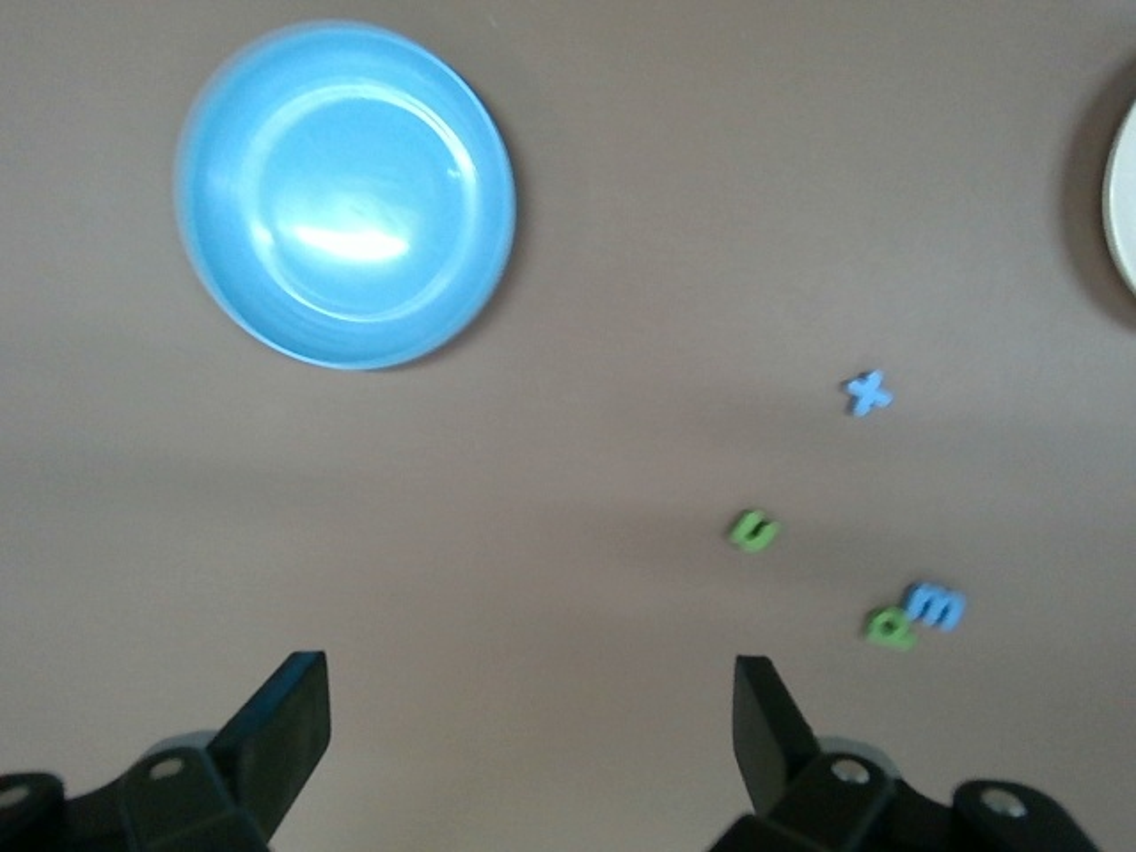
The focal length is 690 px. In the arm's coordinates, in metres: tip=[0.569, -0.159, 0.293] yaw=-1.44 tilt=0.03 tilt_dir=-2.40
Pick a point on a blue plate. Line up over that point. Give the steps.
Blue plate: at (345, 190)
Where the gripper would land: (550, 475)
Offset right in the image ≈ -0.123 m
Offset up in the image ≈ 0.186 m
Image right, in the arm's axes = (cos(yaw), sin(yaw)) = (cos(-1.44), sin(-1.44)) = (0.130, -0.991)
Image up, in the arm's axes = (-sin(yaw), cos(yaw)) = (0.991, 0.130)
Move = offset right × image right + offset up × image up = -0.123 × (0.130, -0.991) + 0.186 × (0.991, 0.130) = (0.168, 0.146) m
Goal = tip + move = (0.569, -0.159) + (0.168, 0.146) = (0.737, -0.013) m
Distance to move = √(0.168² + 0.146²) = 0.223 m
Lined up before moving (within 0.02 m)? 0.223 ≥ 0.02, so no
